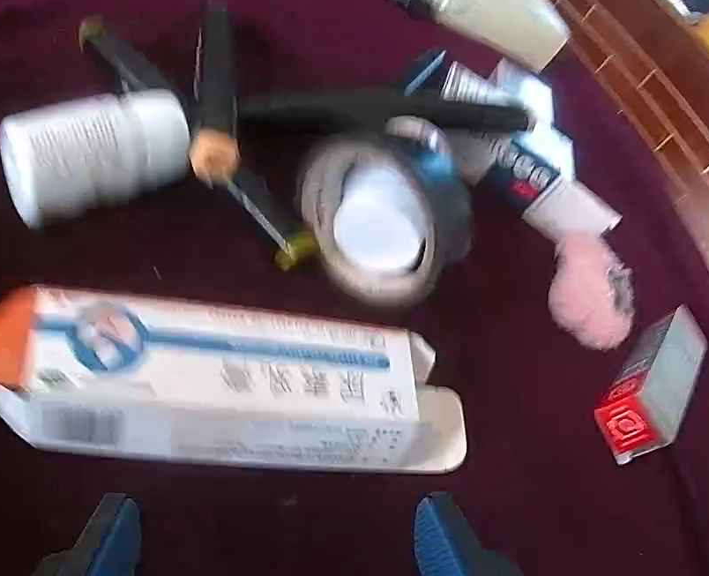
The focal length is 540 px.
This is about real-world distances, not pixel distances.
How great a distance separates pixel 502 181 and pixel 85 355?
216 mm

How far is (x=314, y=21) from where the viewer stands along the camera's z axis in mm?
295

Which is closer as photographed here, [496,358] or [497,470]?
[497,470]

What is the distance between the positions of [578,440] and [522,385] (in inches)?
1.43

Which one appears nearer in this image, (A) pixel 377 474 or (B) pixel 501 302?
(A) pixel 377 474

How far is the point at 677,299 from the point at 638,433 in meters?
0.157

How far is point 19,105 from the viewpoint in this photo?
17.6cm

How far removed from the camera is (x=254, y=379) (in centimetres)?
13.4

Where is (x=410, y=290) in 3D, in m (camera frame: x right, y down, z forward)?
(0.020, 0.001, 0.189)

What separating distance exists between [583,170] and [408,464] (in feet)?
0.861

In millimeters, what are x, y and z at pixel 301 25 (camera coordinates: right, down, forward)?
(-25, -153, 286)

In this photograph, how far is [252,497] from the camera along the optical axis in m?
0.140

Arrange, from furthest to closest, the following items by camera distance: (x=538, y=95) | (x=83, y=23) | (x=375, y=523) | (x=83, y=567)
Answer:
1. (x=538, y=95)
2. (x=83, y=23)
3. (x=375, y=523)
4. (x=83, y=567)

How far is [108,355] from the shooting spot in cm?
11.9

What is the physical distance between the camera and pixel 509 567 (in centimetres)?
8.5

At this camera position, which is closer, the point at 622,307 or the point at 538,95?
the point at 622,307

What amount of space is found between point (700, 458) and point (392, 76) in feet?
0.891

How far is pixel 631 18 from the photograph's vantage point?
85.0 cm

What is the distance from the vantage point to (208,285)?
0.170 m

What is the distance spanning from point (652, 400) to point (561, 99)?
0.907 feet

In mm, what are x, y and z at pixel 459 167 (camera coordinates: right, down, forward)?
(54, -61, 266)

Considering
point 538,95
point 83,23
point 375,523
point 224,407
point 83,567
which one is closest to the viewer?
point 83,567

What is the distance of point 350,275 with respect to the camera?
18.7 cm
